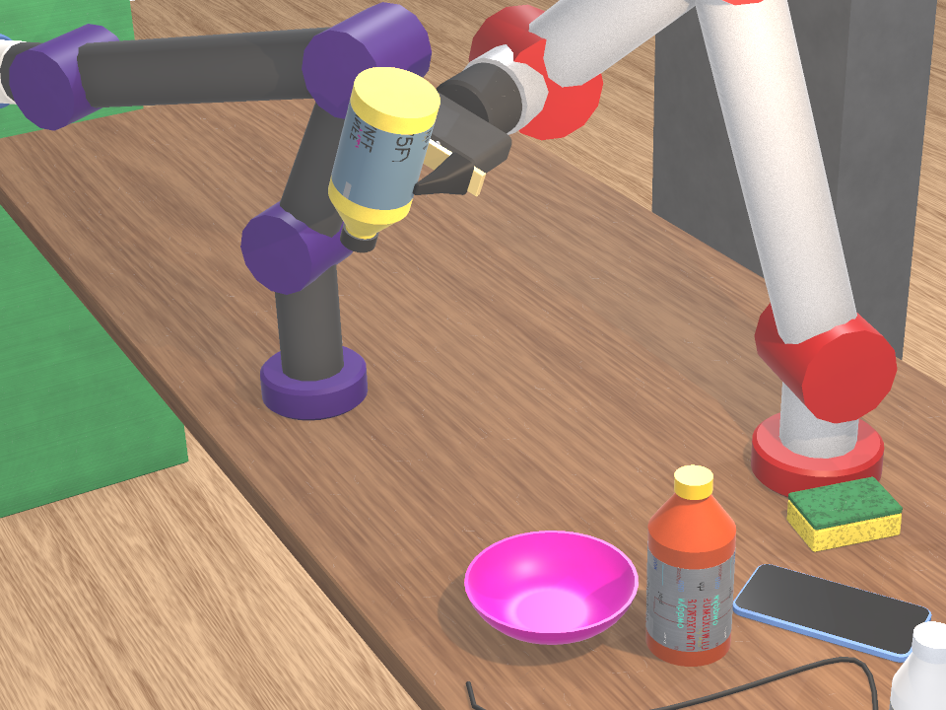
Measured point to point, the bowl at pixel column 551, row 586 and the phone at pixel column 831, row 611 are 0.24 meters apart.
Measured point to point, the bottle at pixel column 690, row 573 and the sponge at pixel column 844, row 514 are 0.24 meters apart.
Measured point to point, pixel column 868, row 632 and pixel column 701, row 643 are 0.14 meters apart.
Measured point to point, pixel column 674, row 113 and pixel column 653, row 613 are 1.68 meters apart.
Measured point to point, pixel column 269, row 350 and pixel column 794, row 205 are 0.66 meters apart.
